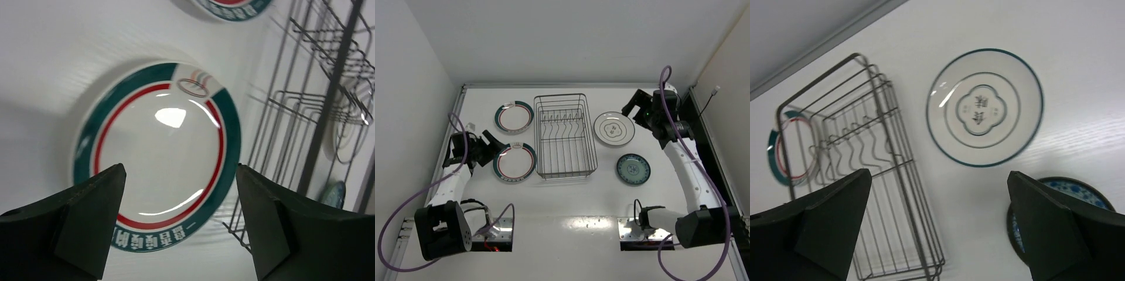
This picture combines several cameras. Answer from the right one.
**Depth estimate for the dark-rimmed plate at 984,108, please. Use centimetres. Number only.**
40.1

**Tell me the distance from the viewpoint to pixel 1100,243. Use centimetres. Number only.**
6.3

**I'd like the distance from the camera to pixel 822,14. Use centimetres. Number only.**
55.2

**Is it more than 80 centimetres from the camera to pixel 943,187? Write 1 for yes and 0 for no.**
0

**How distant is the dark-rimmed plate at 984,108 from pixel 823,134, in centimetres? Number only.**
40.2

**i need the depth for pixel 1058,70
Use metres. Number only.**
0.357

